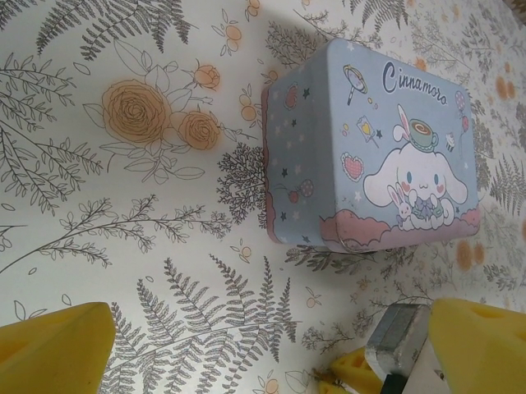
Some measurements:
What's the lateral misalignment of the box at (367, 135) relative to the jaws, in centimetres? Number only. Use signs: + is right. +6
Along the tool's pointing axis, how far past the tip is the box at (367, 135), in centimetres? Number only. 12
